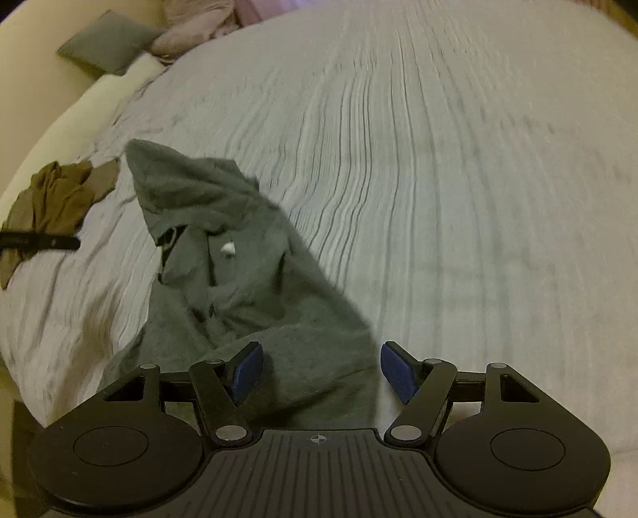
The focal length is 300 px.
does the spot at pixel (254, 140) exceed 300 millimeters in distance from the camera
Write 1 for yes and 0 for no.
1
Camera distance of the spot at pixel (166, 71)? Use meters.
That's 1.095 meters.
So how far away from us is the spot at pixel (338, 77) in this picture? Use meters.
Roughly 0.525 meters from the viewpoint.
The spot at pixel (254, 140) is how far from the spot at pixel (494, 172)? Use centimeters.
Estimated: 40.3 centimeters.
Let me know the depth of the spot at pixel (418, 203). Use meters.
Somewhere near 0.322 meters.
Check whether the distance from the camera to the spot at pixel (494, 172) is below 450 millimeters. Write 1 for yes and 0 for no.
1
